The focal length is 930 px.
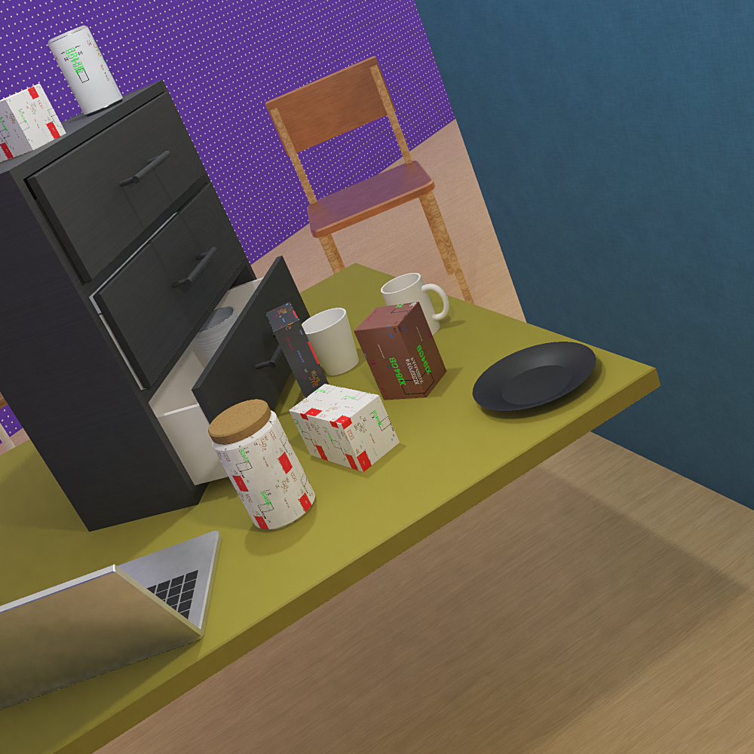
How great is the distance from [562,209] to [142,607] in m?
1.24

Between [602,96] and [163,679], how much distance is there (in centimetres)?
115.6

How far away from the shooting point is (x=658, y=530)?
1.87 m

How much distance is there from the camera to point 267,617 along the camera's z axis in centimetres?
103.4

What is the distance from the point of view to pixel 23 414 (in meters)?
1.29

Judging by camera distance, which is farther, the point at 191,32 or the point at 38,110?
the point at 191,32

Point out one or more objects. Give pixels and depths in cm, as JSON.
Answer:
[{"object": "cup", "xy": [332, 341], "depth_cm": 150.1}, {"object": "jar", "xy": [262, 464], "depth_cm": 113.7}]

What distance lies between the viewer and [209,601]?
109.6 centimetres

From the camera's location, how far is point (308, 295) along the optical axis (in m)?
1.96

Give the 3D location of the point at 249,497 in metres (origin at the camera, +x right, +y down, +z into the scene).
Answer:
(-0.159, 0.150, 1.160)

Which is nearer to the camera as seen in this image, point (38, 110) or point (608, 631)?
point (38, 110)

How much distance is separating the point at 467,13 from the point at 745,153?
2.262 feet

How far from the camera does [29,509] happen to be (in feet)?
5.04

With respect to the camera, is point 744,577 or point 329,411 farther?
point 744,577

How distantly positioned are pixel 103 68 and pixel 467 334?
700 millimetres

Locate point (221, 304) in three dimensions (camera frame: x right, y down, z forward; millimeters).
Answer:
(-290, -136, 1732)

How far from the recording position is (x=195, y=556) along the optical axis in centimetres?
117.8

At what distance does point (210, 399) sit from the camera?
1.28 metres
